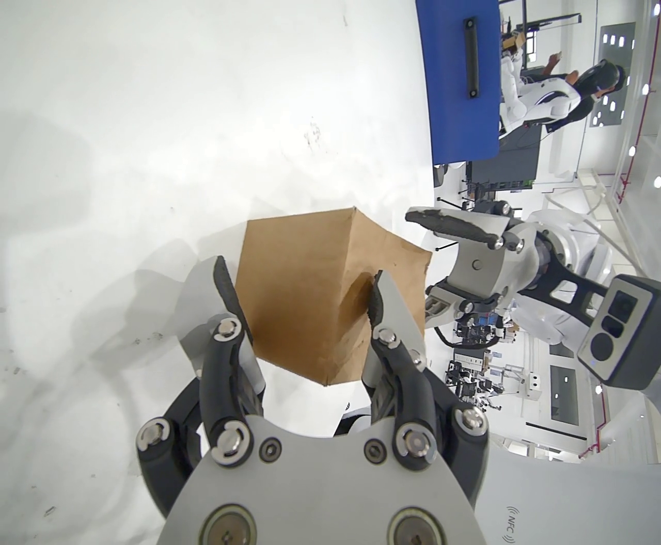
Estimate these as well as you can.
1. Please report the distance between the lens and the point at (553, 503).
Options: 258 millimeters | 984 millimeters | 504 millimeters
258 millimeters
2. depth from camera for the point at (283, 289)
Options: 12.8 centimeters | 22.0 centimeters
12.8 centimeters
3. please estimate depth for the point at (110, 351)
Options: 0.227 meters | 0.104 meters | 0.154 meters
0.104 meters
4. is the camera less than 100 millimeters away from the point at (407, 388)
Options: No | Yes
Yes
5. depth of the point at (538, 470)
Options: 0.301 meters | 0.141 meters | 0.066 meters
0.301 meters
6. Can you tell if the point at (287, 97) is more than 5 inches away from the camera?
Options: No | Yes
Yes
